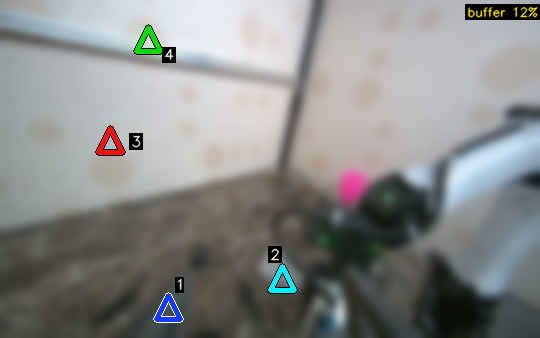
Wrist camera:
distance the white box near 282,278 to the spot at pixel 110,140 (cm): 58.7
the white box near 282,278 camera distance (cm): 44.0
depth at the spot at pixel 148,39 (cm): 51.4
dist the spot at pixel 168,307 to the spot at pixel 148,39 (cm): 64.8
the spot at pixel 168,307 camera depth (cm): 7.1
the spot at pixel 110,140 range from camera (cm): 54.3
